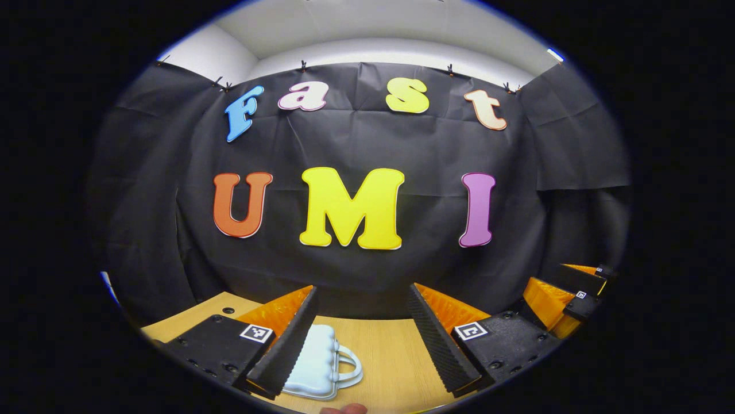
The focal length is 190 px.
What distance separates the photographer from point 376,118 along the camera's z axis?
0.609 metres

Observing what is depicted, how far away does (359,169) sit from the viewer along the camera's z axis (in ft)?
1.924

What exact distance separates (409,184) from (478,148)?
345 millimetres

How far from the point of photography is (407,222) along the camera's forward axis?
1.853 feet

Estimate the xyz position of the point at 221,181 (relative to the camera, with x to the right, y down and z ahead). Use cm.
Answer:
(-62.8, -14.3, 60.5)

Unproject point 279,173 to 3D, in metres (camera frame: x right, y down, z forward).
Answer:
(-0.314, -0.150, 0.599)

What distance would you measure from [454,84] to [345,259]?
1.018 m

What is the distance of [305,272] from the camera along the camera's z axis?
0.568m

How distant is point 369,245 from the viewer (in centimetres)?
56.2

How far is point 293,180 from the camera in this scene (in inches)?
23.36

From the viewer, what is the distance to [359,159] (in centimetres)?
59.1

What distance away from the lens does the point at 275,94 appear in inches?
25.21

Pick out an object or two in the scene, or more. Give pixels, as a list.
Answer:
- wooden table (390, 356)
- small pale suitcase (318, 368)

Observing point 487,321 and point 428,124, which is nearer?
point 487,321

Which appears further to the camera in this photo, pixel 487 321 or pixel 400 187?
pixel 400 187

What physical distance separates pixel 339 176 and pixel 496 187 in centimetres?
58.1

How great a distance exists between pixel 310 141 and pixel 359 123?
191 millimetres
